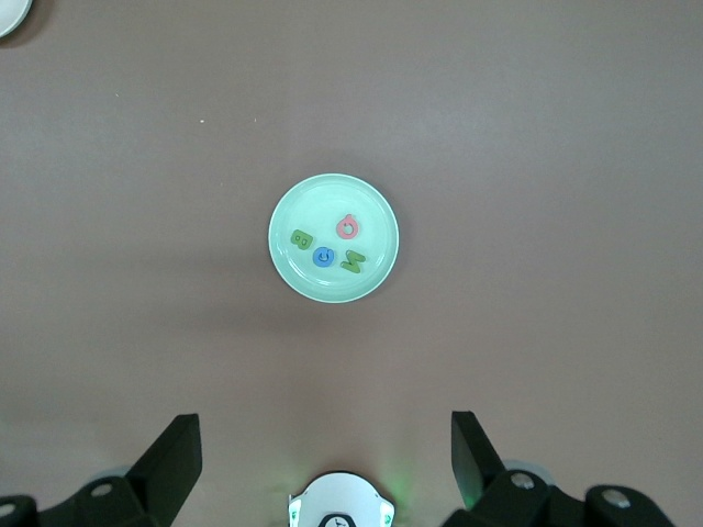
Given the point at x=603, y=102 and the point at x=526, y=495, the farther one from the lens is the point at x=603, y=102.
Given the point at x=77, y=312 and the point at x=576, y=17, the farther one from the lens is the point at x=77, y=312.
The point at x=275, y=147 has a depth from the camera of 64.6 centimetres.
